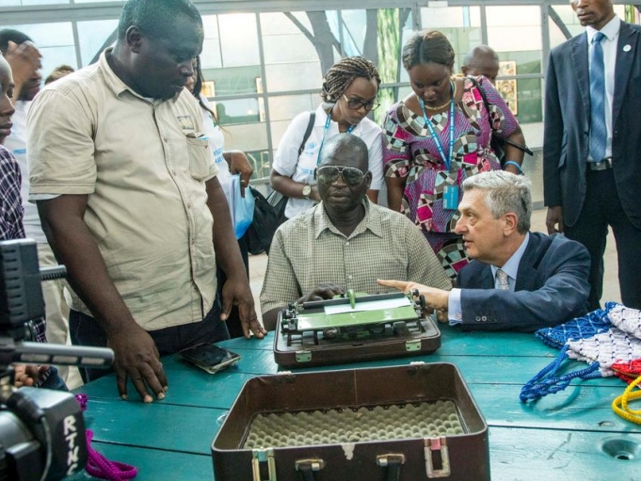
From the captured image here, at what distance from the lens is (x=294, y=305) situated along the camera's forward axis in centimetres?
199

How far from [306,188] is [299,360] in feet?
5.11

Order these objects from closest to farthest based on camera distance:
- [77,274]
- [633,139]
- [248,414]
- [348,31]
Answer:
1. [248,414]
2. [77,274]
3. [633,139]
4. [348,31]

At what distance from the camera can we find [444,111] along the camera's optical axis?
299cm

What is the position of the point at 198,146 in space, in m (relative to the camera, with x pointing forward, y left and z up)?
(2.08, 0.40, 0.31)

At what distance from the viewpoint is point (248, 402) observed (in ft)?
4.55

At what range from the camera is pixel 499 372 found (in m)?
1.67

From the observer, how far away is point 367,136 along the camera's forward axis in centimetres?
311

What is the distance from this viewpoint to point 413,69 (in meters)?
2.93

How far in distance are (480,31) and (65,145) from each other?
6.27 meters

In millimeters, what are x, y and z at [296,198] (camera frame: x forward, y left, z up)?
(3257, 121, 219)

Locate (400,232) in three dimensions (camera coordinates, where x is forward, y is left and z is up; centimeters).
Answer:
(259, -33, 4)

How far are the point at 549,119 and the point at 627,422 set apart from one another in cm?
214

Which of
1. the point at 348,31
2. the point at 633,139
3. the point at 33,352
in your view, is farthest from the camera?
the point at 348,31

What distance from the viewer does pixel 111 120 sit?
1.80 meters

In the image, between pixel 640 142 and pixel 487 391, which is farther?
pixel 640 142

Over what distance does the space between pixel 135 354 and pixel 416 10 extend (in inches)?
236

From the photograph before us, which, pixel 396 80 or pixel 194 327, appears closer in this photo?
pixel 194 327

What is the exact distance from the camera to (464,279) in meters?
2.48

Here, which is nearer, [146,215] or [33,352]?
[33,352]

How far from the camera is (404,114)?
120 inches

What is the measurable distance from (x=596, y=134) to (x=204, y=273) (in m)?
2.02

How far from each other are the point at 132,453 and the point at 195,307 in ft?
2.30
